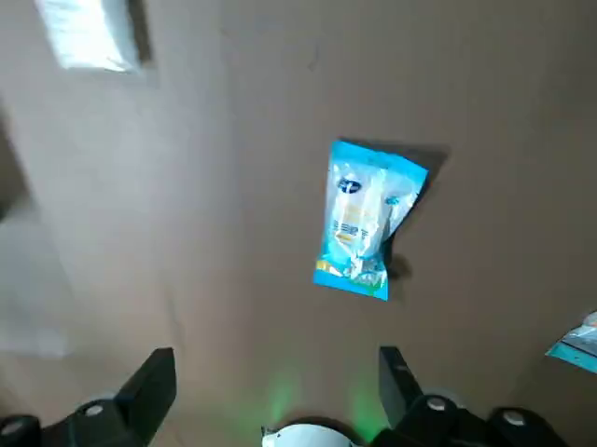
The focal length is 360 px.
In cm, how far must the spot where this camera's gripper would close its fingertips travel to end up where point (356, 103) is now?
24.6

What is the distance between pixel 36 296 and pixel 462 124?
0.629 meters

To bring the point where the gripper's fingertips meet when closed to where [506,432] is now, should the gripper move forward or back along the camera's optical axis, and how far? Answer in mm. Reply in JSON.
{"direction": "back", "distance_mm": 70}

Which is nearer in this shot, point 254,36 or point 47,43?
point 254,36

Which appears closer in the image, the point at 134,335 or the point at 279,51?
the point at 279,51

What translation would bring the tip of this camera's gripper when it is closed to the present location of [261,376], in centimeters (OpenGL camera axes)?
(-5.1, -18.2, -40.5)

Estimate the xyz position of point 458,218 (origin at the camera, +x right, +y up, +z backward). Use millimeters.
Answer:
(163, 7, -370)

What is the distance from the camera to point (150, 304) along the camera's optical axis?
516mm

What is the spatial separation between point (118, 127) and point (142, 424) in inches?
13.63

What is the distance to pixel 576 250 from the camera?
36.6 cm

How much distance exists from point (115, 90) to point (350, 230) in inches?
10.93

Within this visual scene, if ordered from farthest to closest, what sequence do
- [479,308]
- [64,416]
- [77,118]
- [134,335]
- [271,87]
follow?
[64,416]
[134,335]
[479,308]
[77,118]
[271,87]

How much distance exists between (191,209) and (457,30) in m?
0.316

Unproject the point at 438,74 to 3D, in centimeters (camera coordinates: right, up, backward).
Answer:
(11.8, 12.8, -30.4)

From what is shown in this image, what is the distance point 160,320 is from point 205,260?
0.151 m

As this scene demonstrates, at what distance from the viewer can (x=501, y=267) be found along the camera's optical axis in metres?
0.391

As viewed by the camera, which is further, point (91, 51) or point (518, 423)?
point (91, 51)

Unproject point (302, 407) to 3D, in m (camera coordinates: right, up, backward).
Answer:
(0.005, -0.298, -0.585)

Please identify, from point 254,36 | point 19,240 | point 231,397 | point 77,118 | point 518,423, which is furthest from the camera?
point 231,397

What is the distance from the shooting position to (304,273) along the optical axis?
44.1 centimetres

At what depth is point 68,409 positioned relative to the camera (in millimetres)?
721

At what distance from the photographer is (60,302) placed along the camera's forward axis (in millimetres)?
549

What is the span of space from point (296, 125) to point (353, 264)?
0.527 feet

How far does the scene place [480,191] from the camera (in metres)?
0.352

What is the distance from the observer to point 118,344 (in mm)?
579

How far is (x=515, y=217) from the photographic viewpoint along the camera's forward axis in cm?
35.9

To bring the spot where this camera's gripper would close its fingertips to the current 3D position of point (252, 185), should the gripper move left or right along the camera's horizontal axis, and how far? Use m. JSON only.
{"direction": "left", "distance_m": 0.043}
